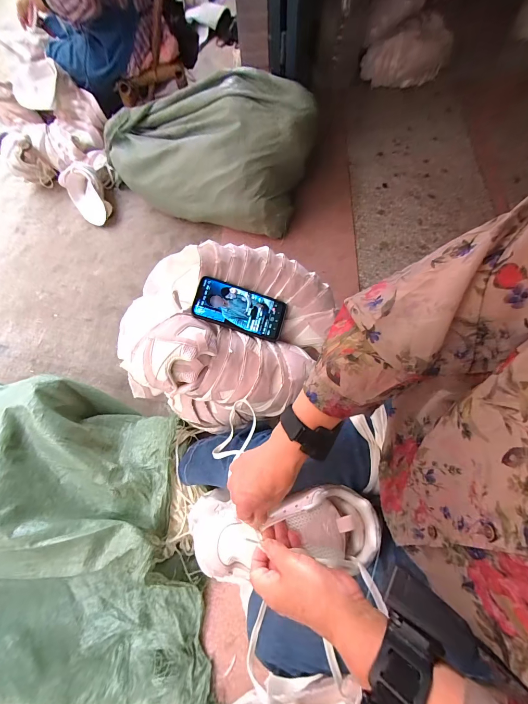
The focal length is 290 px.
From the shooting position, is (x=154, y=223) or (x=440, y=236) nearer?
(x=440, y=236)

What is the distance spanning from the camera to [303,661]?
1.097ft

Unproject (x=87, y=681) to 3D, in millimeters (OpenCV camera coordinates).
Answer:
(-367, 683, 604)

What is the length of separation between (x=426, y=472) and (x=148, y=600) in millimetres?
745

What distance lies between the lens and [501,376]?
20.3 cm

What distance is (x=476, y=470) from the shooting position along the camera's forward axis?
9.78 inches

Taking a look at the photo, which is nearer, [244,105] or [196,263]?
[196,263]

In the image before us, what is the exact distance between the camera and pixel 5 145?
122.7 cm

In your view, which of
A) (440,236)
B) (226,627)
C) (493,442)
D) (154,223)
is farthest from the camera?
(154,223)

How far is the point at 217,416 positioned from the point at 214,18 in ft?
8.361

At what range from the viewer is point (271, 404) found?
51.8 centimetres

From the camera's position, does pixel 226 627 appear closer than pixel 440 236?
Yes

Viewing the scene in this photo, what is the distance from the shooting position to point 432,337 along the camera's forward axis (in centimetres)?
23.4

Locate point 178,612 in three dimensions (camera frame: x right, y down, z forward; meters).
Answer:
(-0.200, 0.608, 0.681)

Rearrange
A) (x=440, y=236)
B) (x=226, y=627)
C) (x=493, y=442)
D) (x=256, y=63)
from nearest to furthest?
1. (x=493, y=442)
2. (x=226, y=627)
3. (x=440, y=236)
4. (x=256, y=63)

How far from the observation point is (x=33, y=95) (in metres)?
1.234

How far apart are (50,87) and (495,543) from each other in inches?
72.78

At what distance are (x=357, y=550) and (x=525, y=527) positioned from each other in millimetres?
228

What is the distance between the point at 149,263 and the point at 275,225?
526 millimetres

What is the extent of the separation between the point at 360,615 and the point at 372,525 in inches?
5.45

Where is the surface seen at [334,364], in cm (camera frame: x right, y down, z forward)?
(7.2, 1.3, 29.9)

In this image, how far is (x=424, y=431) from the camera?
0.350 meters

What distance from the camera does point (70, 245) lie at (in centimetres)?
125.5
